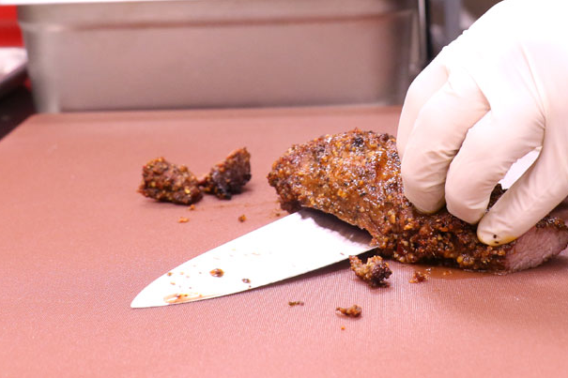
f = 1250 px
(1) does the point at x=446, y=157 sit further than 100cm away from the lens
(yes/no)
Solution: No.
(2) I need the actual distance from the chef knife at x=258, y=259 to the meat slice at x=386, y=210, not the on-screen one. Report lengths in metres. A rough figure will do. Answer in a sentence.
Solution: Measured in 3D, the distance from the chef knife at x=258, y=259 to the meat slice at x=386, y=210 is 0.07m.
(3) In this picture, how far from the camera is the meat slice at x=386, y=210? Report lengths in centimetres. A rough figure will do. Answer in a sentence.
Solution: In camera coordinates, the meat slice at x=386, y=210 has a depth of 66cm.
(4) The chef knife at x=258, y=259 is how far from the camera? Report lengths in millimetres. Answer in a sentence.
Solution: The z-distance from the camera to the chef knife at x=258, y=259 is 643mm.
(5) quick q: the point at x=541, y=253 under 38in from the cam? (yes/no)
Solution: Yes.
